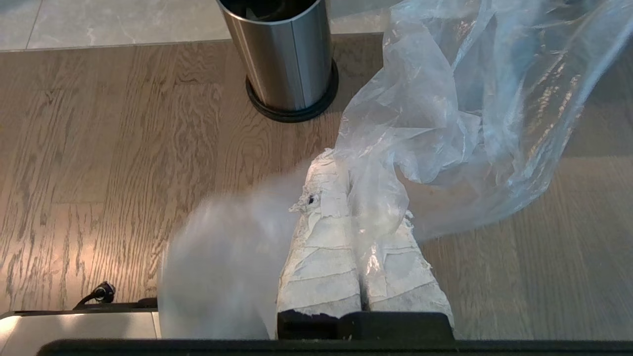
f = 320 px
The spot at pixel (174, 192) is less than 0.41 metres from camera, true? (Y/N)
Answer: N
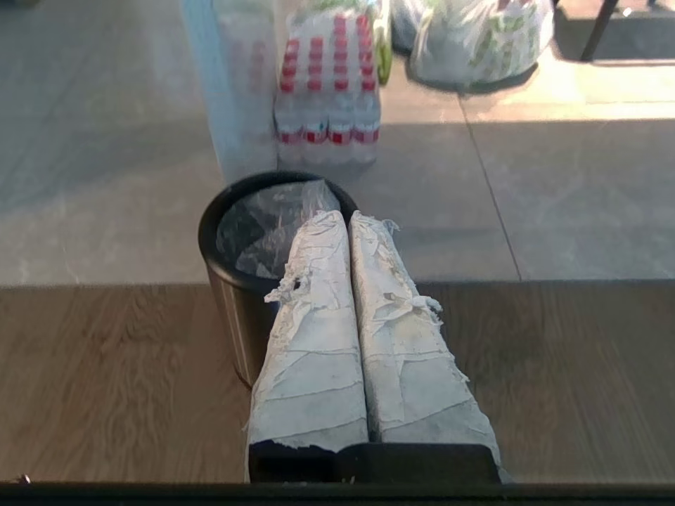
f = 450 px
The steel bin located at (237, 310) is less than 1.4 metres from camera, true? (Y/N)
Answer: Y
